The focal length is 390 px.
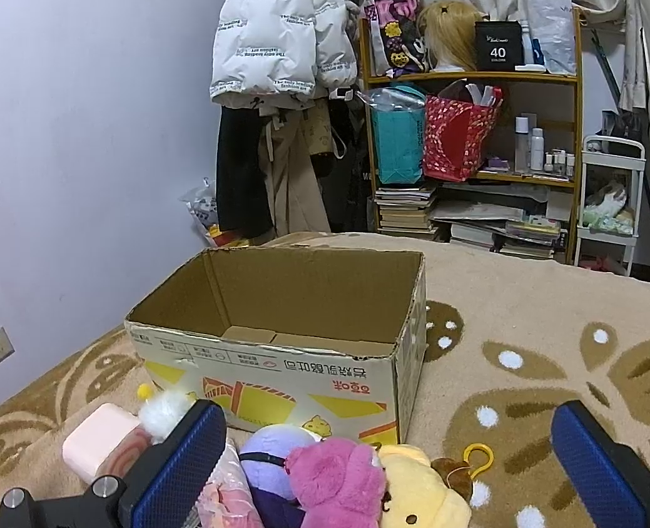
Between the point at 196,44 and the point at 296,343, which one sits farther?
the point at 196,44

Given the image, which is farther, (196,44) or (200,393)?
(196,44)

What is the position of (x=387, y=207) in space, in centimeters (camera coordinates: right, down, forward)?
(20.8, -19.2, 128.7)

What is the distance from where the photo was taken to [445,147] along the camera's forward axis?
1.063 metres

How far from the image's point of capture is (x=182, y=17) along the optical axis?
118.3cm

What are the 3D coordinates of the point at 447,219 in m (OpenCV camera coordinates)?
(0.400, -0.149, 1.225)

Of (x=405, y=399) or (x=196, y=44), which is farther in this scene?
(x=196, y=44)

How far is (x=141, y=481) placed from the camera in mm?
68

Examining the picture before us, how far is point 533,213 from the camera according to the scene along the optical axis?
1123 mm

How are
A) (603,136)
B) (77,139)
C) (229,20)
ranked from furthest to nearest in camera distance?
(77,139), (229,20), (603,136)

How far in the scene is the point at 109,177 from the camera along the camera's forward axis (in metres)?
1.130

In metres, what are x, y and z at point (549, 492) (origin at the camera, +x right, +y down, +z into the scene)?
(0.156, 0.165, 0.208)

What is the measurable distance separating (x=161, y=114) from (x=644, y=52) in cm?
157.4

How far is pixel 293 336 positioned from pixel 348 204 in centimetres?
101.6

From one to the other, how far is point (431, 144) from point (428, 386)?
35.97 inches

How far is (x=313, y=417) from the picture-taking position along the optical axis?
0.904ft

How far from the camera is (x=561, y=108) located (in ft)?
3.489

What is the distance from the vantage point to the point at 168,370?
0.313 metres

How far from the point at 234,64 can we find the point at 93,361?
816 millimetres

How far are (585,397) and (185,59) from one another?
4.998ft

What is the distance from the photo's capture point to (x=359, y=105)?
1.381m

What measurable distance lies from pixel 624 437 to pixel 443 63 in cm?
118.4

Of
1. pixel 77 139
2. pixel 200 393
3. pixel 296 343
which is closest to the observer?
pixel 200 393
